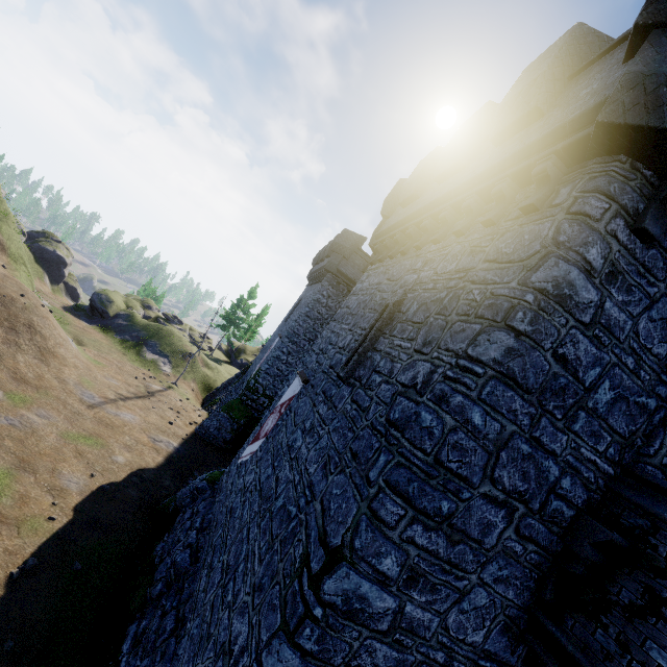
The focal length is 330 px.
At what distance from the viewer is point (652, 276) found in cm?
479

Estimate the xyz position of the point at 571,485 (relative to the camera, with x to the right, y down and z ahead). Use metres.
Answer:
(3.45, 2.20, 4.83)

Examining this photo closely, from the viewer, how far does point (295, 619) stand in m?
4.41

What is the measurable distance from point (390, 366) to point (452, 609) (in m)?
3.71

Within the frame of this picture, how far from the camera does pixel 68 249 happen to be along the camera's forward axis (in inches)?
1891

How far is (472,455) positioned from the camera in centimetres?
443

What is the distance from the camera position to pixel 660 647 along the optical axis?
12.7 ft

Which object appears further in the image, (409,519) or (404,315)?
(404,315)

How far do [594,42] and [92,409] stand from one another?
22574 mm

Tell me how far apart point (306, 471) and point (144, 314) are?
148ft

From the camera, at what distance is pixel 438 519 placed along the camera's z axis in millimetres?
4406

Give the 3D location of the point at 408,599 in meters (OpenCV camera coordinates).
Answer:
(0.99, 3.53, 4.42)

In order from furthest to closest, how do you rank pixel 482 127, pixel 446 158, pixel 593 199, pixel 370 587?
pixel 446 158 > pixel 482 127 > pixel 593 199 > pixel 370 587

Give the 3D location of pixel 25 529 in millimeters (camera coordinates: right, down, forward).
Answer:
(-9004, 5743, 9750)

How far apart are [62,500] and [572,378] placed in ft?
49.5

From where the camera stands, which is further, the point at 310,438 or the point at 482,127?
the point at 482,127

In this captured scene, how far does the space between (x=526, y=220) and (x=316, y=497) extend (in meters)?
5.86

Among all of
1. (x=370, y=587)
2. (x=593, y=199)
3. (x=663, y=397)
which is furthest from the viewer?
(x=663, y=397)

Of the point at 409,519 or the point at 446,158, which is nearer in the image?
the point at 409,519

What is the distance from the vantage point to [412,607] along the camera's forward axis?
4445mm

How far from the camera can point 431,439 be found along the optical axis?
4.41 m

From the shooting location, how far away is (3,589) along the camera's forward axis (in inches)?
323

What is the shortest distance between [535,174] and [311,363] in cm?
862
